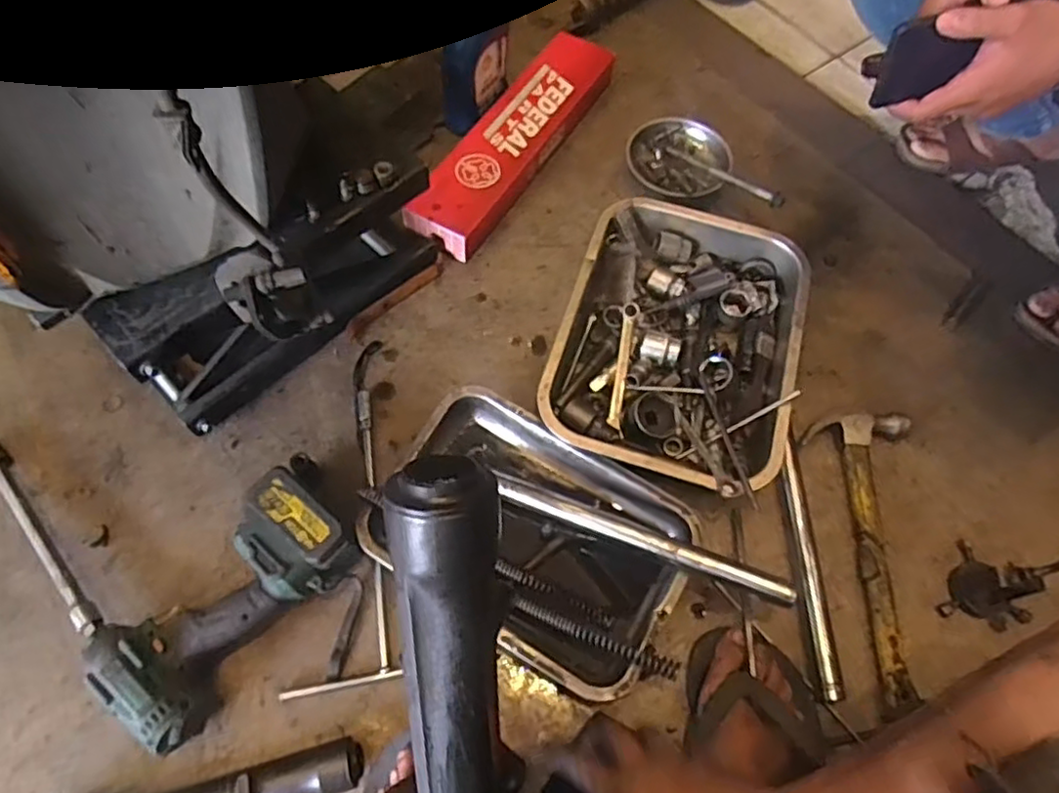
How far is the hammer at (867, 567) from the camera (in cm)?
70.2
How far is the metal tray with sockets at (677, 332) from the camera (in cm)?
79.1
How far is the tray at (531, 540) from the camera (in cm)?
67.7
